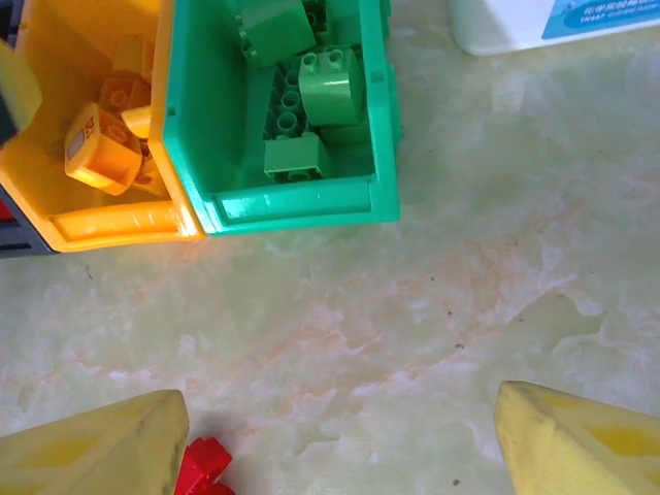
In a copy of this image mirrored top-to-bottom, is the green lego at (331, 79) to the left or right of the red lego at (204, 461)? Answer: right
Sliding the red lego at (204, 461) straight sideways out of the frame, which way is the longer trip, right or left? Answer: right
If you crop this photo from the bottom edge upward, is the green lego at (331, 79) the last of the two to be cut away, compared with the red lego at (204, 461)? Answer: yes
